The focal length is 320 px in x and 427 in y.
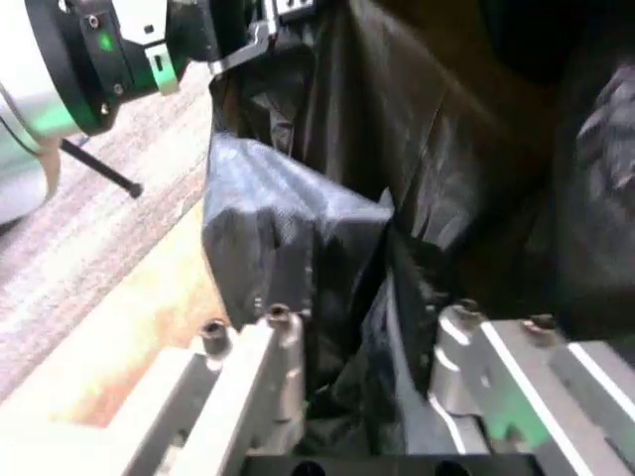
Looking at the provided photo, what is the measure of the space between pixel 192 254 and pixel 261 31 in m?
0.53

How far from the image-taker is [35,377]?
0.64 m

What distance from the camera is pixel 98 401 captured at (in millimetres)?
573

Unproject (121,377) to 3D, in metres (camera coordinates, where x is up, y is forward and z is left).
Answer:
(-0.187, 0.581, 0.349)

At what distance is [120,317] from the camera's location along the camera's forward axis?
0.65m

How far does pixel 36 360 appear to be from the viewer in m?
0.66

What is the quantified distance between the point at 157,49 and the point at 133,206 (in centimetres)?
72.9

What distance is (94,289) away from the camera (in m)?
0.71

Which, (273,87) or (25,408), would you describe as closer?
(273,87)

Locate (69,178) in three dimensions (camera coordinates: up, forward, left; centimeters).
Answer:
(14.4, 98.3, 75.0)

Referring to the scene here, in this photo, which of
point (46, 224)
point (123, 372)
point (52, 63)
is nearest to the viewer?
point (52, 63)

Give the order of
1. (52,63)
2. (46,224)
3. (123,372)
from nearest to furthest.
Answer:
(52,63), (123,372), (46,224)

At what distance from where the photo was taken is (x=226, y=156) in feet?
0.52

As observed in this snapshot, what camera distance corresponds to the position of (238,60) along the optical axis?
0.654 ft

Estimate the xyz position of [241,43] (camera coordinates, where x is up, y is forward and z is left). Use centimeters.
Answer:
(9.3, 20.1, 4.5)

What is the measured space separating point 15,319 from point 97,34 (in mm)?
837

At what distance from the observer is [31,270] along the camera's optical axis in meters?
0.82

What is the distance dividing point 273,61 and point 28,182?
0.532ft

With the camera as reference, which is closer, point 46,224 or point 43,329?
point 43,329

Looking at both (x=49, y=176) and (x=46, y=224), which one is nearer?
(x=49, y=176)

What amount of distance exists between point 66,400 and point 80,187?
1.757 ft

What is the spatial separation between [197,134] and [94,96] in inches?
29.29

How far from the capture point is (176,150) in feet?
2.89
